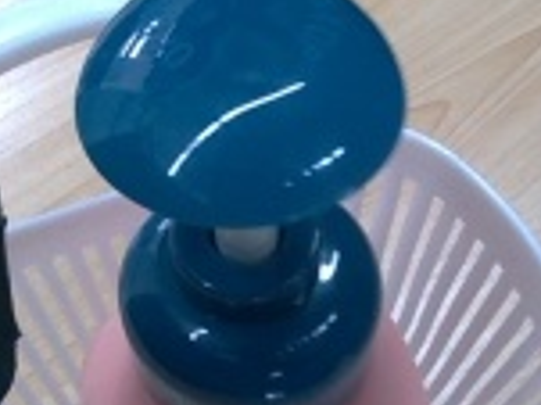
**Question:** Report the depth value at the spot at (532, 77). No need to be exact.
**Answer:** 12 inches

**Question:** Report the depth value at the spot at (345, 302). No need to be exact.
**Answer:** 4 inches

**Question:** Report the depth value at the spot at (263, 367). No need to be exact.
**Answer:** 4 inches

